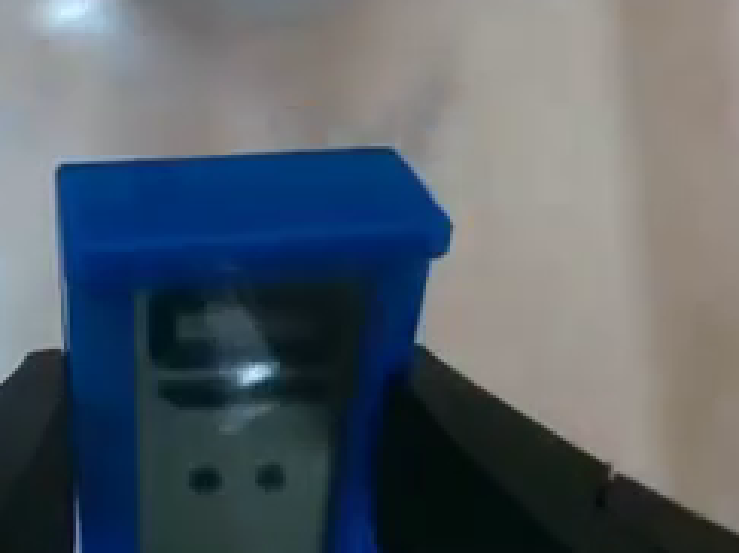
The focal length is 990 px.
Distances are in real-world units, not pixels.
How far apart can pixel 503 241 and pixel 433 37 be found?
72 millimetres

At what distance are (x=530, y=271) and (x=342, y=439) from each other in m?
0.243

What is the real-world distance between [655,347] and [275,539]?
260mm

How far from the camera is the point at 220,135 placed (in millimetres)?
317

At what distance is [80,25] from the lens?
1.014 ft

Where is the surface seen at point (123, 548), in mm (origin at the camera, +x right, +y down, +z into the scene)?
(-26, 29, 102)

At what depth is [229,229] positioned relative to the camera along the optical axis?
8.7 centimetres

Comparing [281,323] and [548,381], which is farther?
[548,381]

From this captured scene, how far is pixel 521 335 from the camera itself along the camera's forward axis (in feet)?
1.101

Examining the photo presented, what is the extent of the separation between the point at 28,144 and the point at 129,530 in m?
0.226

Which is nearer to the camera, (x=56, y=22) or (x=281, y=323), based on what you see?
(x=281, y=323)

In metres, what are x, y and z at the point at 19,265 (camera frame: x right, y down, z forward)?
(-0.109, -0.003, 0.295)

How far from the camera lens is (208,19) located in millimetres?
321

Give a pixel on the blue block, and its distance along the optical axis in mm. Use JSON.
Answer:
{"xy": [247, 423], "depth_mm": 98}

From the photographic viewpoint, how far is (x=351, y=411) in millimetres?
101

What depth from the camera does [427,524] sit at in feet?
0.293

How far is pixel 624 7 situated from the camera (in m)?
0.360

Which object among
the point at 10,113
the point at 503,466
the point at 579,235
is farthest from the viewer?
the point at 579,235
